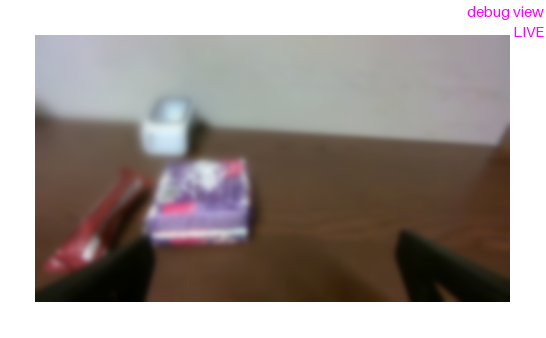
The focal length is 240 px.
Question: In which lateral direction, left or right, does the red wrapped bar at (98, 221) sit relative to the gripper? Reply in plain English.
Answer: To reach the red wrapped bar at (98, 221), the hand has to go left.

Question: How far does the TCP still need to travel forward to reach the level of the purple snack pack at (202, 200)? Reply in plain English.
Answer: The approach-axis offset between the TCP and the purple snack pack at (202, 200) is 168 mm.

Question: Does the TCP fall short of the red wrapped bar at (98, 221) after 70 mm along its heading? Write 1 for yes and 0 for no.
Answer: 1

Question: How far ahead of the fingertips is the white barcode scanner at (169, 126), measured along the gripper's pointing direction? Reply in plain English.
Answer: For the fingertips to be even with the white barcode scanner at (169, 126), the arm must advance 371 mm.

